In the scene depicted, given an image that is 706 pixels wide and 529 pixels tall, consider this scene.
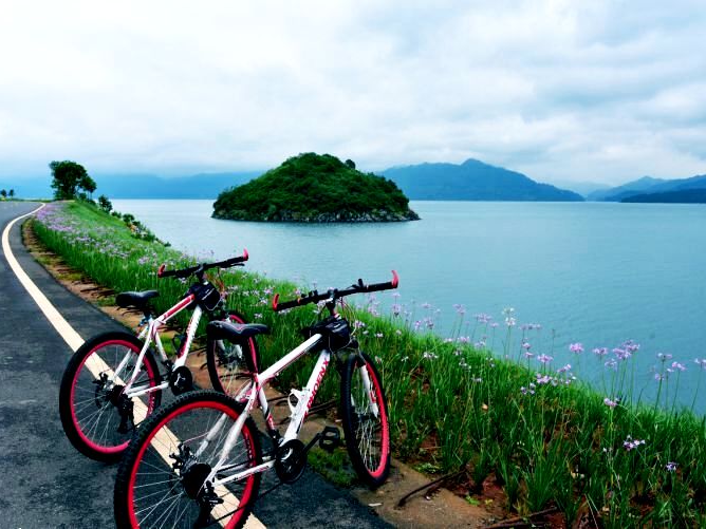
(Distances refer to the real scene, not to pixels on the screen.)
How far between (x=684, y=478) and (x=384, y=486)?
7.33ft

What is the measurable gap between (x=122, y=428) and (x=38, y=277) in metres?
9.76

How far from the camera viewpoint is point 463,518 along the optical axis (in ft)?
10.6

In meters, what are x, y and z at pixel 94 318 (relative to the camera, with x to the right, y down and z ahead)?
(-4.22, 0.88, 8.16)

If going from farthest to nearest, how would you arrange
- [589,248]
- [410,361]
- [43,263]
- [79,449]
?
[589,248]
[43,263]
[410,361]
[79,449]

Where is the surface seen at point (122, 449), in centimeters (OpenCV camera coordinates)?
(-185, 148, 400)

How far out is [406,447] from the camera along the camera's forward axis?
13.7ft

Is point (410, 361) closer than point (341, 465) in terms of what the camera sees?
No

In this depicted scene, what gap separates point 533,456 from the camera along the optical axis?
376 centimetres

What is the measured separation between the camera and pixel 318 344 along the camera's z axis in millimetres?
3577

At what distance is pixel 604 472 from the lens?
3579mm

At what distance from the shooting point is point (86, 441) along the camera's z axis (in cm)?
377

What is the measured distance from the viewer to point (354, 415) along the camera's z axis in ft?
11.8

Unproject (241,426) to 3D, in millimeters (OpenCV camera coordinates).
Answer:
(-638, 927, 2854)

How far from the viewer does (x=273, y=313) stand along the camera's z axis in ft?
24.1

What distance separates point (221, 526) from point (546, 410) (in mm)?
3084

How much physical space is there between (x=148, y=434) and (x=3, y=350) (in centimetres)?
530

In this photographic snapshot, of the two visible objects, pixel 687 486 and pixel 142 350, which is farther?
pixel 142 350

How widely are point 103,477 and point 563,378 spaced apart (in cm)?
445

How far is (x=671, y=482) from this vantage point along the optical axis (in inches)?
137

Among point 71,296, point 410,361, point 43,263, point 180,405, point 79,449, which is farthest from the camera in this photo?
point 43,263

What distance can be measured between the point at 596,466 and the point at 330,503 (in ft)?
6.19

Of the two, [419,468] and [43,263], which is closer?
[419,468]
